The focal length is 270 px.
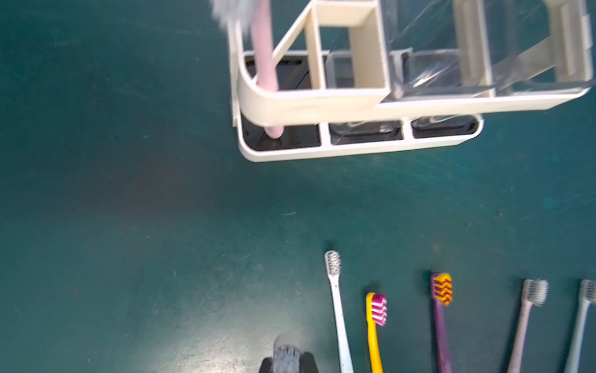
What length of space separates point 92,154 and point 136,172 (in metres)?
0.035

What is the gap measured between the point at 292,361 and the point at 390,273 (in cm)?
18.5

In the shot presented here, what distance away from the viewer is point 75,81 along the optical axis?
0.206 meters

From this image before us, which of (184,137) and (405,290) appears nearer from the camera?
(184,137)

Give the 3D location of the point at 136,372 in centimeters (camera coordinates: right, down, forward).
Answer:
(-12.7, 13.6, 19.0)

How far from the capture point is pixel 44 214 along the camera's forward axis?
190 mm

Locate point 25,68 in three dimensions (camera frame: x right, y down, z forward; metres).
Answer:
(-0.208, -0.084, 0.199)

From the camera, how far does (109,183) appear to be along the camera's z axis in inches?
7.97

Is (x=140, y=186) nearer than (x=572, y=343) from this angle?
Yes

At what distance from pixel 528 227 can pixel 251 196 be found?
0.929 feet

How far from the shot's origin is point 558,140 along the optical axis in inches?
11.95

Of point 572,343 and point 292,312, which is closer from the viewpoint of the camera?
point 292,312

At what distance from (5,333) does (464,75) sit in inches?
14.12

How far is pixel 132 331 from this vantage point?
19.3 cm

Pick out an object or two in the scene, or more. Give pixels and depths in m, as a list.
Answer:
- toothbrush holder [312,101]: 0.133 m

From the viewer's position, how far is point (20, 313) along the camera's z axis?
17.9cm

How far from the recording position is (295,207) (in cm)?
23.3

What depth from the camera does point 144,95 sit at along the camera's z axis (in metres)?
0.216
